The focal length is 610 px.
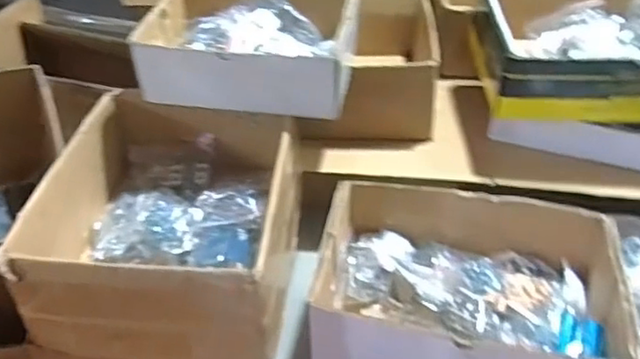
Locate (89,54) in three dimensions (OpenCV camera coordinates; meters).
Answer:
(-0.469, -0.252, 1.174)

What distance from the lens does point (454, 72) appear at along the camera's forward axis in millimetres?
995

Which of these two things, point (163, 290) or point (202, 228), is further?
point (202, 228)

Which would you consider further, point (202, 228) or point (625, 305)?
point (202, 228)

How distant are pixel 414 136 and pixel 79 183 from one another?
0.45 metres

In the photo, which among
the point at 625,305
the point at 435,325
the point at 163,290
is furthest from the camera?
the point at 435,325

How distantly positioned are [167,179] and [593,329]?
0.50 m

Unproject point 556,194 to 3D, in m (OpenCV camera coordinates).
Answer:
(0.313, 0.014, 0.883)

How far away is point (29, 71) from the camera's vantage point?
89.4cm

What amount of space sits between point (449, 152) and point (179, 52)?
1.278 feet

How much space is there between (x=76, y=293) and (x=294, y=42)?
0.39m

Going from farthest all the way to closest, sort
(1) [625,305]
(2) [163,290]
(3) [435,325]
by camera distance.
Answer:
1. (3) [435,325]
2. (1) [625,305]
3. (2) [163,290]

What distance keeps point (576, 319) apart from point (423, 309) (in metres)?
0.15

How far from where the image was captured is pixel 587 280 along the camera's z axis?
741 mm

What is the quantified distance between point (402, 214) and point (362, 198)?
5.1 cm

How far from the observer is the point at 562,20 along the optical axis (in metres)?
0.92

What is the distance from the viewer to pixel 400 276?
0.69 metres

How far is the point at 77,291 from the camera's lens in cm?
56.8

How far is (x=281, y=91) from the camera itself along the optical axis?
2.366 ft

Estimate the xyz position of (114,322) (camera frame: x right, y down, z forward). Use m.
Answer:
(-0.197, 0.133, 0.583)

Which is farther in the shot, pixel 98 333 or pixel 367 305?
pixel 367 305

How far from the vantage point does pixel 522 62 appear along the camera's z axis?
2.519 feet

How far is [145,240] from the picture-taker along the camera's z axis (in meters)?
0.69
